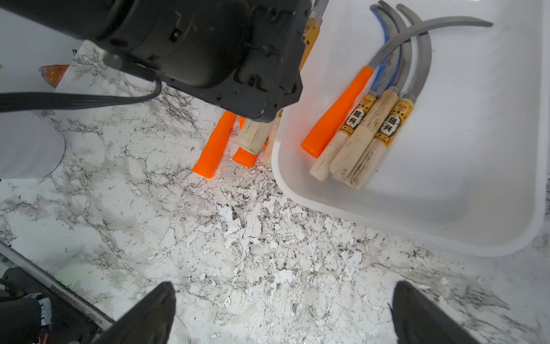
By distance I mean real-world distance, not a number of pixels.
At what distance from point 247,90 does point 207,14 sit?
0.038 meters

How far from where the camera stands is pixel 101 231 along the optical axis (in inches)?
14.49

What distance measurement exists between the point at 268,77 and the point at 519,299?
1.084 feet

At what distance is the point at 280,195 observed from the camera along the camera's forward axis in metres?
0.318

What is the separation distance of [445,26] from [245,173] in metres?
0.349

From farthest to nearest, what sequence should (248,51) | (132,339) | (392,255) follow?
1. (392,255)
2. (248,51)
3. (132,339)

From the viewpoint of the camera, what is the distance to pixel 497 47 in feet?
0.962

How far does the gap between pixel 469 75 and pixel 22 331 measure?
2.197 feet

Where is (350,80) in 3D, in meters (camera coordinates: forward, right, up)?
(0.334, 0.113, 0.127)

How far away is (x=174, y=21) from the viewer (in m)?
0.085

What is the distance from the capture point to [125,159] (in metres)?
0.393

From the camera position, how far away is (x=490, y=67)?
0.952 ft

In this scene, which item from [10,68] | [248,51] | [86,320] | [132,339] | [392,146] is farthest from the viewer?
[10,68]

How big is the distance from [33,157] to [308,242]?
0.467m

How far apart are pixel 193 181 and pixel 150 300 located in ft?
0.924

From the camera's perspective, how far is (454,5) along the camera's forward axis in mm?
324

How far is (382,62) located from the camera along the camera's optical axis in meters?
0.323

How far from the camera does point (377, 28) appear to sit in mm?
344

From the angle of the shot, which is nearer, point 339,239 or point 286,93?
point 286,93

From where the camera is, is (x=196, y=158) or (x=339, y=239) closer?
(x=339, y=239)

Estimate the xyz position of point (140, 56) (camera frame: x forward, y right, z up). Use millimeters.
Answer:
(90, -54, 43)

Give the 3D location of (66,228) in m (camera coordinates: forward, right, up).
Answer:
(0.384, -0.350, -0.088)

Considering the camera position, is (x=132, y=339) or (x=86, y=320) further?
(x=86, y=320)
